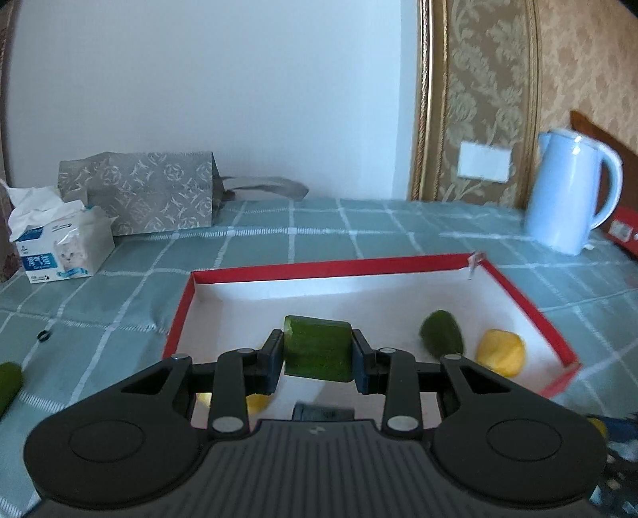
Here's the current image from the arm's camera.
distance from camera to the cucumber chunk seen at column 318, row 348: 13.1 cm
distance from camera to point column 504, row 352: 19.7 cm
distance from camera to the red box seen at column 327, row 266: 29.6 cm
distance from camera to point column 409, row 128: 62.5 cm
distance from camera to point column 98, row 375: 18.6 cm
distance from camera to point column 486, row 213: 57.2 cm
